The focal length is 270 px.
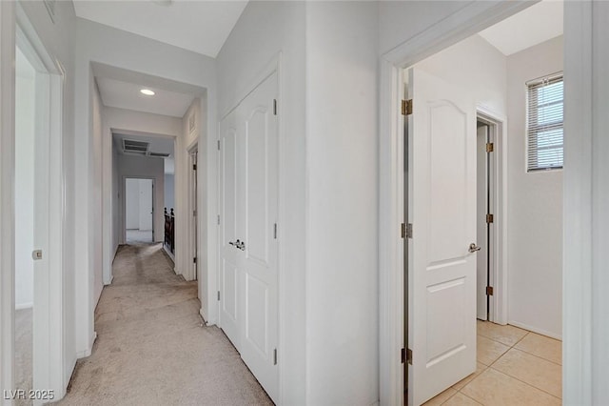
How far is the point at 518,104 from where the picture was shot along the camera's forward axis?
2773mm

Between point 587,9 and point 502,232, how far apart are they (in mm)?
2392

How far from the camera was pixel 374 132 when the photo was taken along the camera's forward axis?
1634mm

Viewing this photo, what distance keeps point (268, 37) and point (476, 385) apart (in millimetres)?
2715

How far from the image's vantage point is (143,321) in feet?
9.40

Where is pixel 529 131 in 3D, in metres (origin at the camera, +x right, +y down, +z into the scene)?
(2.24, -0.71, 2.72)

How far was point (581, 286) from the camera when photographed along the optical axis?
94 cm

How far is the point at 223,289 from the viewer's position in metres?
2.65

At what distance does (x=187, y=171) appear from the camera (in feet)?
14.3

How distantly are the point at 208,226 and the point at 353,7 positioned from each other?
2.21 metres

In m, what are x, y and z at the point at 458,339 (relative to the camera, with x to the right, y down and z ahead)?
(1.06, 0.95, 1.89)

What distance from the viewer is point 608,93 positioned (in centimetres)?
89

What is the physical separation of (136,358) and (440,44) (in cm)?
300

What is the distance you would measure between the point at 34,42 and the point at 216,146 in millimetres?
1493

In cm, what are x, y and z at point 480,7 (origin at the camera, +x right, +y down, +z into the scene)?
(76, -85, 119)

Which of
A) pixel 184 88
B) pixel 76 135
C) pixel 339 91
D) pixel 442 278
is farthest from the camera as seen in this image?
pixel 184 88

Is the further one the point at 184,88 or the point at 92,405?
the point at 184,88

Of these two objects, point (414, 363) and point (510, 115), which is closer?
point (414, 363)

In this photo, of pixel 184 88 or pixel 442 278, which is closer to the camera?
pixel 442 278

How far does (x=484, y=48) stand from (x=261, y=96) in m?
2.22

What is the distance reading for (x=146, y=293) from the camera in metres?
3.78

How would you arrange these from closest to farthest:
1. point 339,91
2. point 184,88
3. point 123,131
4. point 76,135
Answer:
point 339,91 < point 76,135 < point 184,88 < point 123,131

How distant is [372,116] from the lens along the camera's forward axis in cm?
162
